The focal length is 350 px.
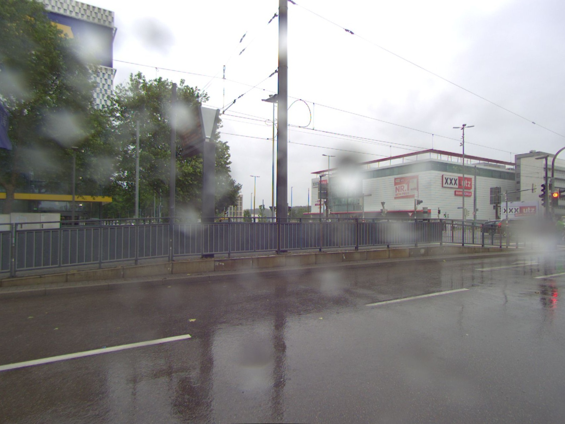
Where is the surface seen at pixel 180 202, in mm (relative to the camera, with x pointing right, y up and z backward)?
(-10911, 984, -36875)

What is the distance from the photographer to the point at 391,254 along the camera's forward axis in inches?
449

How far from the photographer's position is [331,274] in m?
9.82

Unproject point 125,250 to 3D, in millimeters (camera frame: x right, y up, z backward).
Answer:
(-3306, -781, -7226)

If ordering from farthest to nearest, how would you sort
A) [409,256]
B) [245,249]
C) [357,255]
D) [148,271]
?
[409,256] → [357,255] → [245,249] → [148,271]

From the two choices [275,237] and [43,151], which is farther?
[43,151]

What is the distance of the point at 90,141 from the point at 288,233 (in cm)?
2575

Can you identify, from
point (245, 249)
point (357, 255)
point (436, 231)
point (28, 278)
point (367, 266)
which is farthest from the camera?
point (436, 231)

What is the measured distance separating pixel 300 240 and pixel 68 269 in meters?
5.60

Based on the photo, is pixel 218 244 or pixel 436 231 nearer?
pixel 218 244

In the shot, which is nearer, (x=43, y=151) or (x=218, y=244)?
(x=218, y=244)

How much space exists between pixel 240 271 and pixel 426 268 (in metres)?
7.42

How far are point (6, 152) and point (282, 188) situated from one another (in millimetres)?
35460

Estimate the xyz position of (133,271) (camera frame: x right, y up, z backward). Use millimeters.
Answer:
(-3115, -1201, -7159)

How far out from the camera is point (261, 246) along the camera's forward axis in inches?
355

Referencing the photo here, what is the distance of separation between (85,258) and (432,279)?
11236 mm

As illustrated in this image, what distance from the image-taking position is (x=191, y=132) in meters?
8.89

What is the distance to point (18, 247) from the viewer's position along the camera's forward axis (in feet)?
20.5

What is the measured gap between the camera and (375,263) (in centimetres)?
1038

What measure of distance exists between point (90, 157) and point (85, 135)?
1833 millimetres

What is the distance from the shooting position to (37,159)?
30.8m

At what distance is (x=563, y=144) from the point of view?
20320 millimetres

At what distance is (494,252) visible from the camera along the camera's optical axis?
45.9 feet
